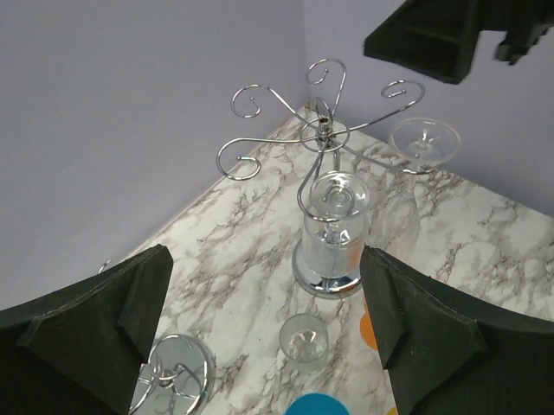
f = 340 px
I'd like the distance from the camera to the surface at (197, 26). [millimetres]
589 millimetres

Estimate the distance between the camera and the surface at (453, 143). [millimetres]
329 millimetres

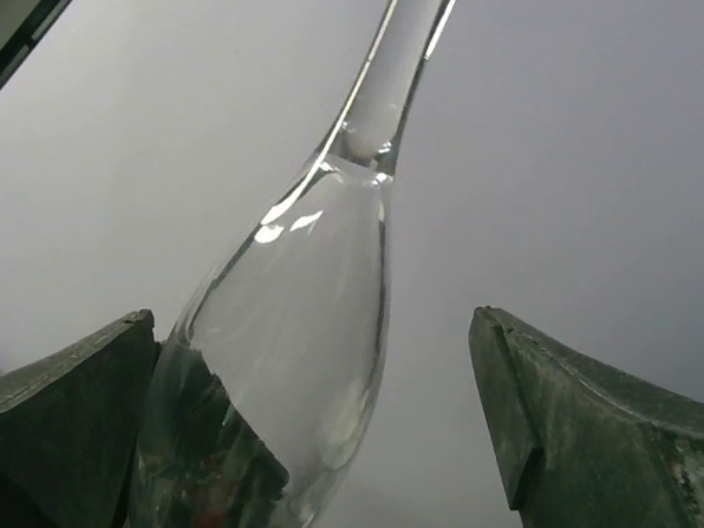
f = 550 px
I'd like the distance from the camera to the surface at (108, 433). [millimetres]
119 millimetres

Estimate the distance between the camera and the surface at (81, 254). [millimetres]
629 millimetres

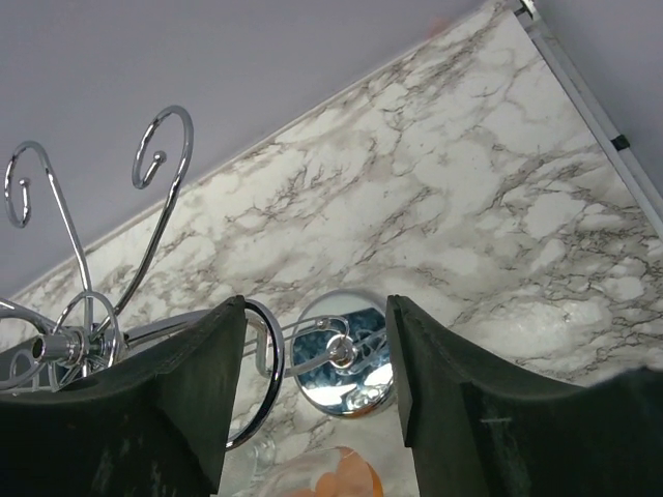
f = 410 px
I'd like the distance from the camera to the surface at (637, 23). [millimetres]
332 millimetres

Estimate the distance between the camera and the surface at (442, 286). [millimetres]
447 millimetres

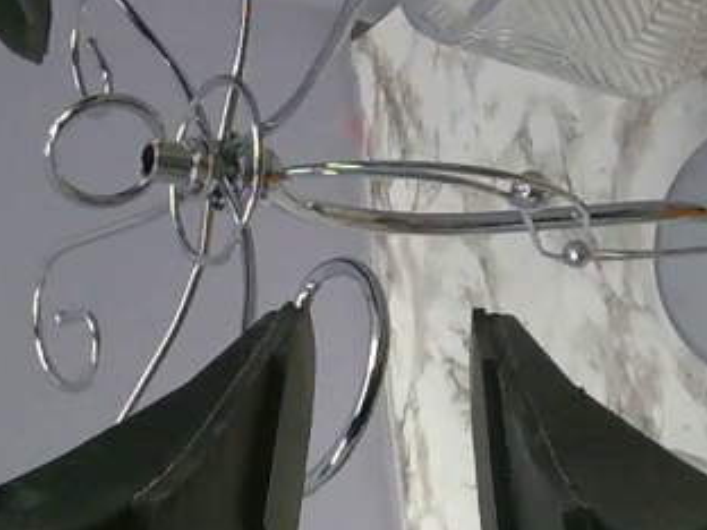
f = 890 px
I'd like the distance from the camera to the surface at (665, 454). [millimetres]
84 millimetres

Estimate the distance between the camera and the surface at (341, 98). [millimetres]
807 millimetres

